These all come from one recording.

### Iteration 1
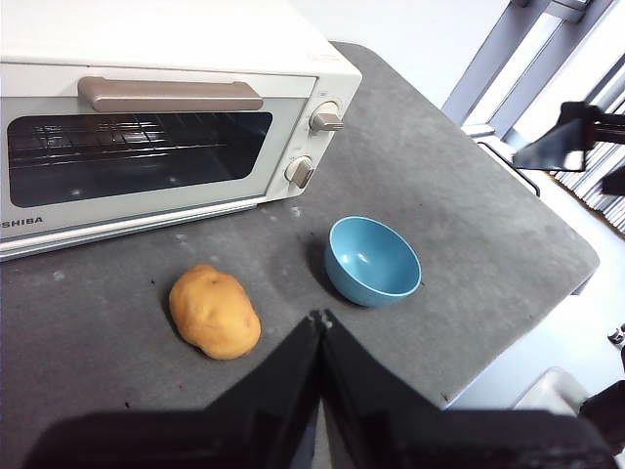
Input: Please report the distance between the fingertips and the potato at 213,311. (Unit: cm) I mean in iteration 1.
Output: 27.2 centimetres

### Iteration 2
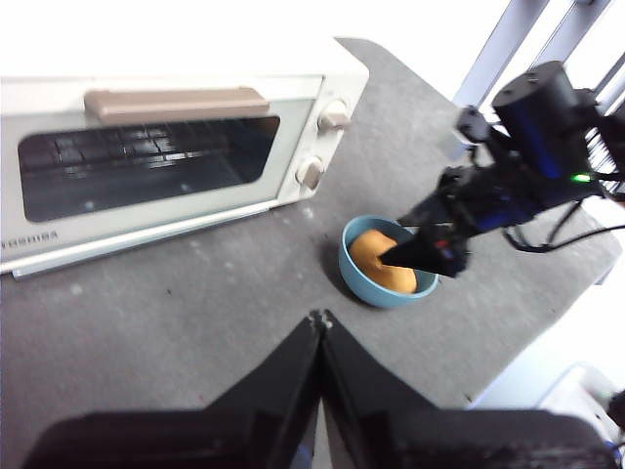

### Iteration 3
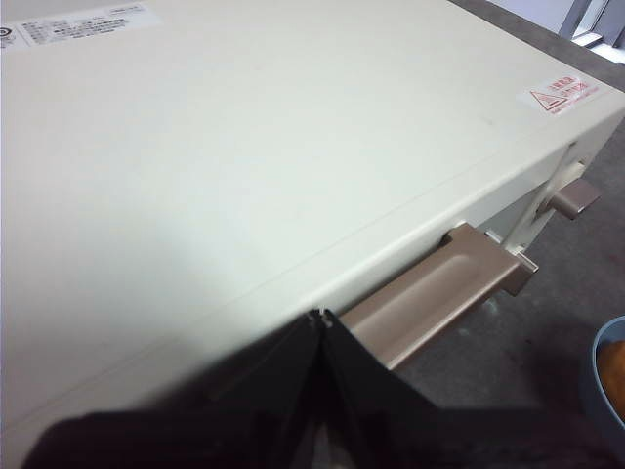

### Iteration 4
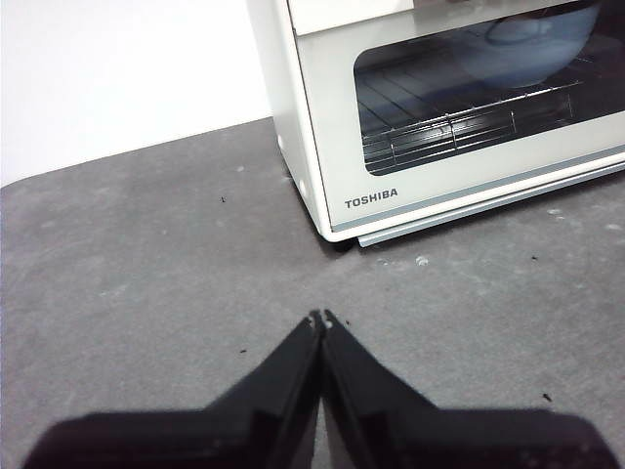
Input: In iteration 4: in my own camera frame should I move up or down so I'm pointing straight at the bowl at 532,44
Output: up
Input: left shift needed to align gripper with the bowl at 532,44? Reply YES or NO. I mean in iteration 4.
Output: NO
